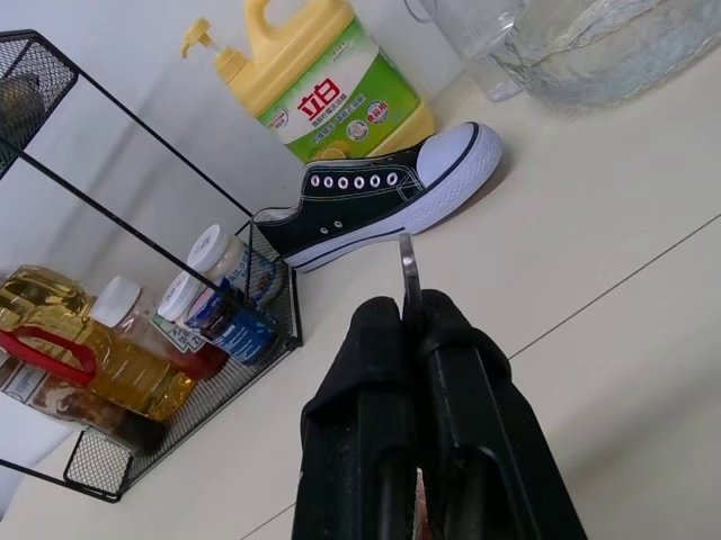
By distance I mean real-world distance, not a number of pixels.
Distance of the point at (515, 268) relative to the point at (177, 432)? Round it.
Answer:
0.39 meters.
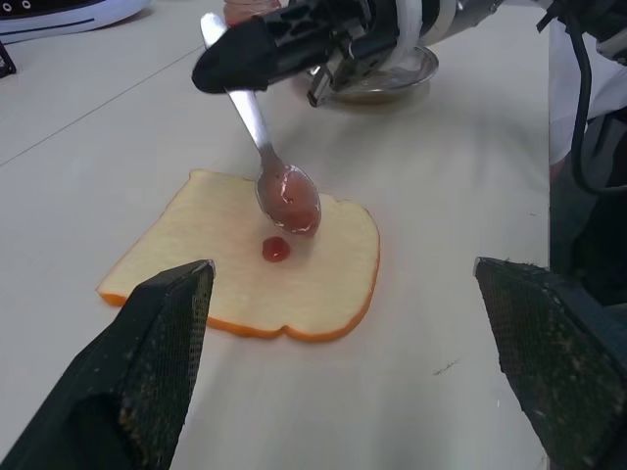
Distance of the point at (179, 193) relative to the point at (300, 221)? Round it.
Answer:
0.10 meters.
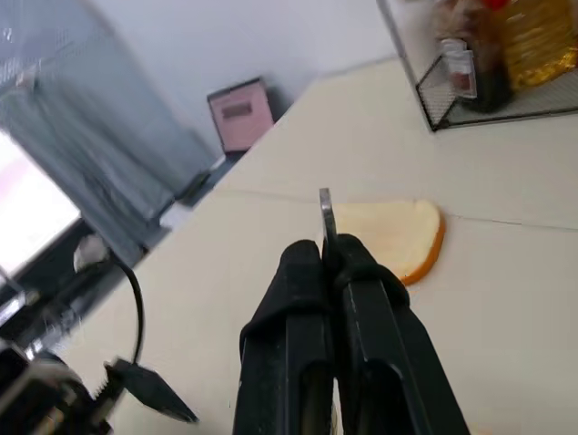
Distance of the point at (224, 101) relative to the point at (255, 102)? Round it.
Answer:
0.16 meters.
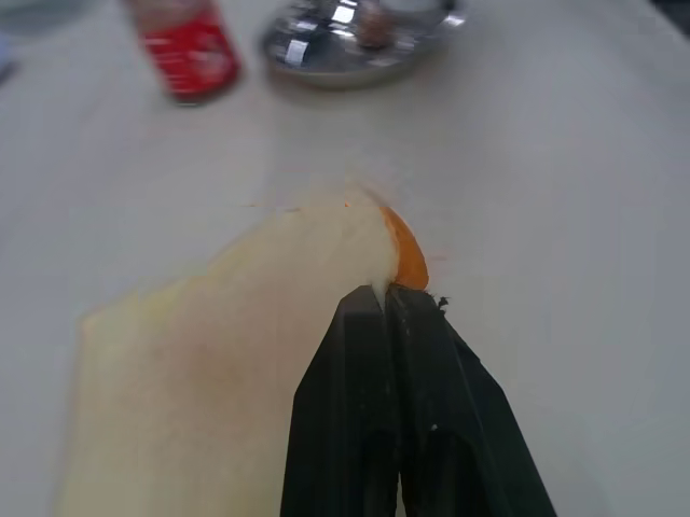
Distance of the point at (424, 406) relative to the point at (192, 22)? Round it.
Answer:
0.28 meters.
